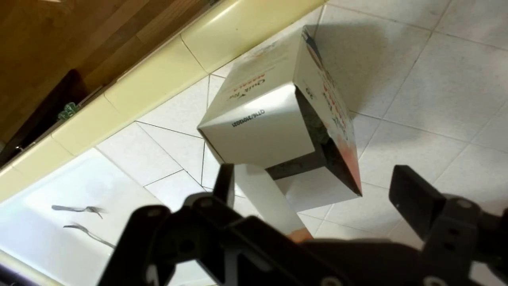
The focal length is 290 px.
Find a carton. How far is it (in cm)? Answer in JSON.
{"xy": [276, 125], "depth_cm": 22.6}
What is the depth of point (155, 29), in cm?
128.8
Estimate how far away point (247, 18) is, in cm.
30.4
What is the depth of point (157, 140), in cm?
44.6
